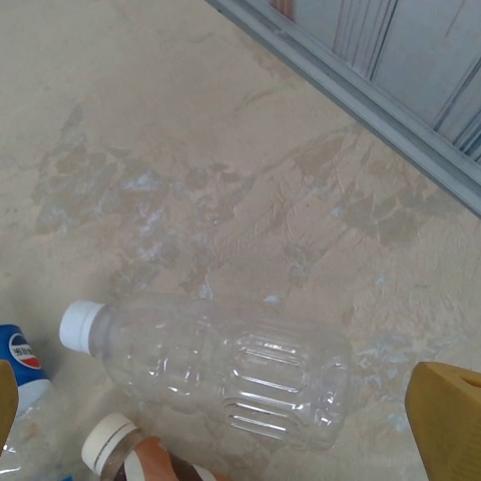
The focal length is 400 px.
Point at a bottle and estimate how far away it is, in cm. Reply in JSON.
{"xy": [224, 360], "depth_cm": 20.0}
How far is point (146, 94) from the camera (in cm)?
33.1
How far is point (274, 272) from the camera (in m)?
0.27
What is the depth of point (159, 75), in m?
0.34
